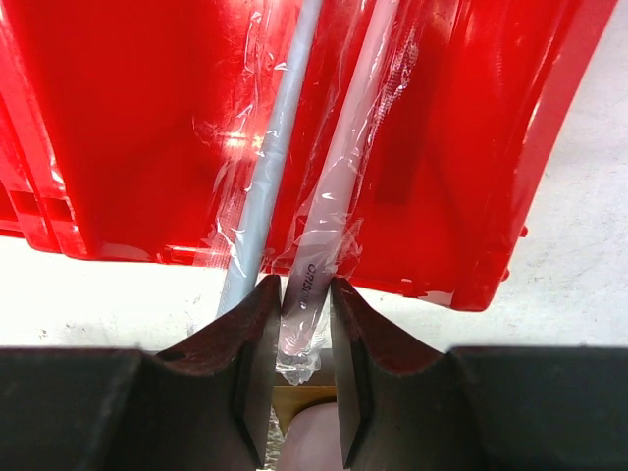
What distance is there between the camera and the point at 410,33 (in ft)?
0.437

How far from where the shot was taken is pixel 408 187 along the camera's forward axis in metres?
0.166

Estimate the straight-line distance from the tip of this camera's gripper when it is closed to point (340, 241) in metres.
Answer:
0.027

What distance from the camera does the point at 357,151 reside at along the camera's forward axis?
0.122 metres

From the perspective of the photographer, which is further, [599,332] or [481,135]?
[599,332]

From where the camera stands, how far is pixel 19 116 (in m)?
0.086

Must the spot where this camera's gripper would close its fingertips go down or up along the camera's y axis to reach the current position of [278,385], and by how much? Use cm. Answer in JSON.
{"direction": "down", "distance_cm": 6.7}

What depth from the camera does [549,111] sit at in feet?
0.237

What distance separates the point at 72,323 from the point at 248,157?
0.188 metres

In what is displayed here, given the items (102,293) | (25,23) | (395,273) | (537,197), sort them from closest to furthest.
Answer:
1. (25,23)
2. (395,273)
3. (537,197)
4. (102,293)

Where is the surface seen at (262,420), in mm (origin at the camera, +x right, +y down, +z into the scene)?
(-13, 49, 100)

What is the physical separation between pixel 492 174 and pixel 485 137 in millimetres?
11

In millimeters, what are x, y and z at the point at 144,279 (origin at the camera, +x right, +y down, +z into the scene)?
(-98, 26, 225)

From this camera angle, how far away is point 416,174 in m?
0.160

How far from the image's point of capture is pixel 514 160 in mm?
79

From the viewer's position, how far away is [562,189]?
0.161 m

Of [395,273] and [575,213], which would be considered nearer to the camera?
[395,273]

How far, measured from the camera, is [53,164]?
9.3 cm

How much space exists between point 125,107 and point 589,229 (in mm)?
189

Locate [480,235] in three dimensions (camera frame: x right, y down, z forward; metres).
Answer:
(0.040, 0.000, 0.092)

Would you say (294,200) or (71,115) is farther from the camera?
(294,200)

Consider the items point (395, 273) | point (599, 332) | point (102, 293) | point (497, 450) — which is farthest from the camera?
point (102, 293)

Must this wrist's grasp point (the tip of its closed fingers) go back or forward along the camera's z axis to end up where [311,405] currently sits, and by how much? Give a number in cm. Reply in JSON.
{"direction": "forward", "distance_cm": 7.5}

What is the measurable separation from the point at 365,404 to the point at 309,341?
79 millimetres

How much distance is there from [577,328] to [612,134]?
107 mm

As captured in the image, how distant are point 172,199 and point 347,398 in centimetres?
9.5

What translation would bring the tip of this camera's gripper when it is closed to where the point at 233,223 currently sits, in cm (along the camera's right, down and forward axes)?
(-2.8, -2.3, 0.2)
